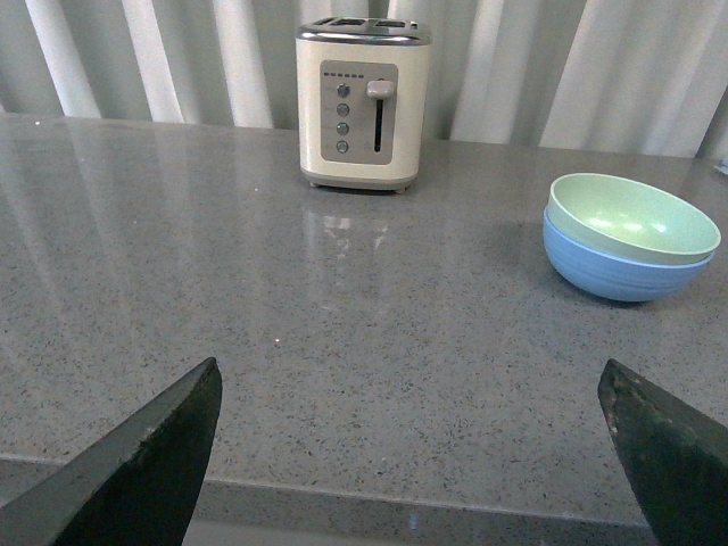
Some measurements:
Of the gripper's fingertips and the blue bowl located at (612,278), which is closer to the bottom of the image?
The gripper's fingertips.

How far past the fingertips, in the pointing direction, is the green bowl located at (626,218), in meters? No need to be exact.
Roughly 0.33 meters.

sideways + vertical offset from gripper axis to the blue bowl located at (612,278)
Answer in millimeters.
Right by 190 millimeters / down by 109 millimeters.

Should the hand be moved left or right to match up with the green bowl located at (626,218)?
Right.

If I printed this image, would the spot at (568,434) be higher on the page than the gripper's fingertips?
No.

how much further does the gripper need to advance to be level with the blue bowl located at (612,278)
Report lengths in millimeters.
Roughly 234 millimeters.

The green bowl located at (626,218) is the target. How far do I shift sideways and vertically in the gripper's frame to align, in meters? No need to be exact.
Right by 0.25 meters / down by 0.10 meters.

